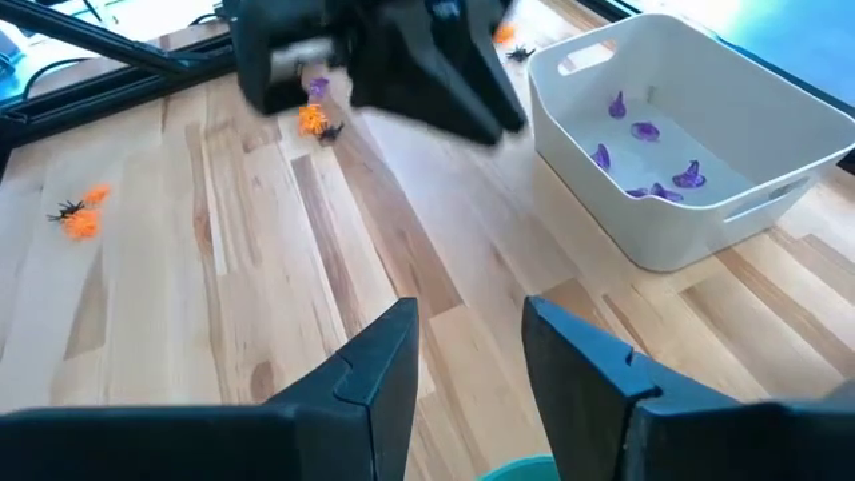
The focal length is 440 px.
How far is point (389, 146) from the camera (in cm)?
43.5
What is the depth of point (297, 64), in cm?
19.0
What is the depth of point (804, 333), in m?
0.273
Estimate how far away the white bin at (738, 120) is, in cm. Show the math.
True span ≈ 20.2 cm
Edges: (592, 32), (773, 222)
Span in the image = √((773 − 592)² + (222 − 32)²) = 262 px
Distance from the camera = focal length × true span ÷ span in the image = 440 × 20.2 ÷ 262 = 33.9 cm
